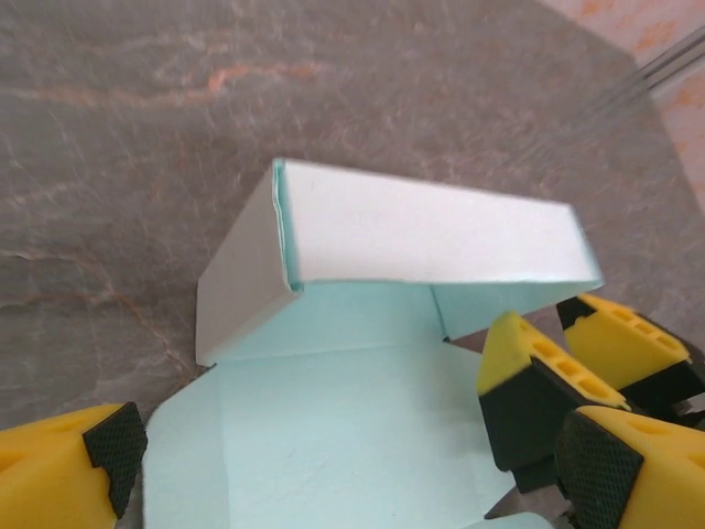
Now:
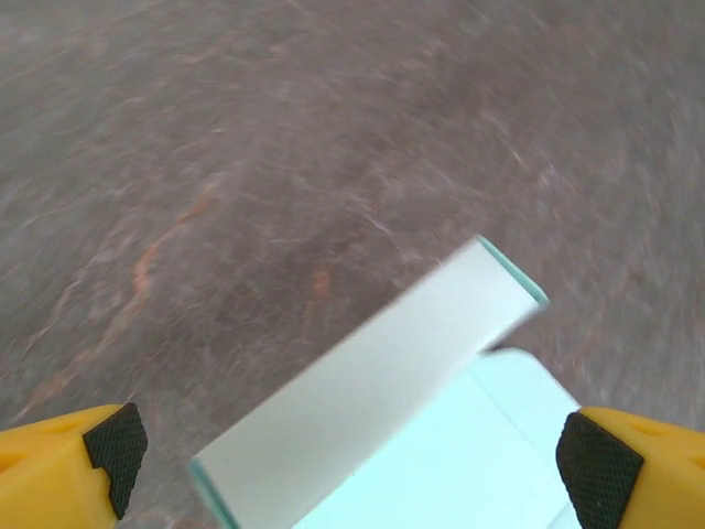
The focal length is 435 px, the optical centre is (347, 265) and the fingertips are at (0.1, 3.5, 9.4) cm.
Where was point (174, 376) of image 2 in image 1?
[197, 174]
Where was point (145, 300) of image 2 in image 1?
[210, 100]
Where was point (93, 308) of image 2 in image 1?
[159, 69]
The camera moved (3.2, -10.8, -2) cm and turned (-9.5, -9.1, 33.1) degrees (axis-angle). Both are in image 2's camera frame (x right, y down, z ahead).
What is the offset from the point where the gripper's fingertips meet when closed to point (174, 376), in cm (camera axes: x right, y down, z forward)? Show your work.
Same point in image 1: (197, 174)
Lens distortion: small
Corrected for the turn = (197, 174) rotated by (9.5, 9.1, -33.1) degrees = (220, 184)
Parallax in y = 184 - 376 = -192 px
Pixels from centre = 184 - 265 = -81 px
Depth = (focal length · move down - pixels from centre · move ahead) / parallax = (435 · (-10.8) - (-81) · (-2)) / (-192) = (-4698 - 162) / (-192) = -4860 / (-192) = 25.3 cm
Right of the camera = (x - centre x) · depth / focal length = (174 - 347) · 25.3 / 435 = -10.1 cm
Down from the camera = (y - centre y) · depth / focal length = (376 - 265) · 25.3 / 435 = 6.5 cm
Offset = (right, down, depth) - fingertips = (-10.1, 6.5, 25.3) - (0.1, 3.5, 9.4) = (-10.2, 3.0, 15.9) cm
Would closing now pinch that exact spot? no
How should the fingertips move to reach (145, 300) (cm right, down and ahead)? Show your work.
Same point in image 1: (210, 100)
Lens distortion: small
Corrected for the turn = (210, 100) rotated by (9.5, 9.1, -33.1) degrees = (186, 113)
Parallax in y = 113 - 300 = -187 px
Pixels from centre = 113 - 265 = -152 px
Depth = (focal length · move down - pixels from centre · move ahead) / parallax = (435 · (-10.8) - (-152) · (-2)) / (-187) = (-4698 - 304) / (-187) = -5002 / (-187) = 26.7 cm
Right of the camera = (x - centre x) · depth / focal length = (145 - 347) · 26.7 / 435 = -12.4 cm
Down from the camera = (y - centre y) · depth / focal length = (300 - 265) · 26.7 / 435 = 2.1 cm
Offset = (right, down, depth) - fingertips = (-12.4, 2.1, 26.7) - (0.1, 3.5, 9.4) = (-12.5, -1.4, 17.3) cm
Would closing now pinch that exact spot? no
